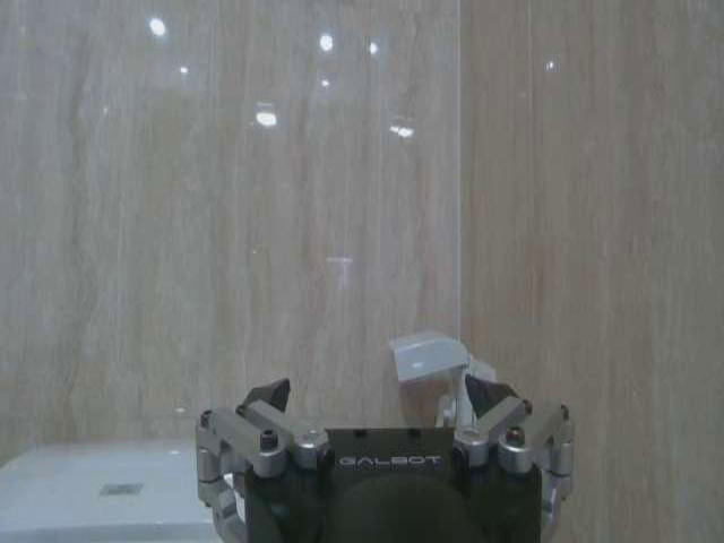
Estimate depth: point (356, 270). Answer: 64.8 cm.
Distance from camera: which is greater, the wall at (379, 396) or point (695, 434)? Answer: The wall at (379, 396).
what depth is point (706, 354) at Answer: 22.4 cm.
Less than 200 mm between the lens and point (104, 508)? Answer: No.
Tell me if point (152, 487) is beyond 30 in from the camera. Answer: No.
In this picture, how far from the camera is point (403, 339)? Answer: 57.9 cm.
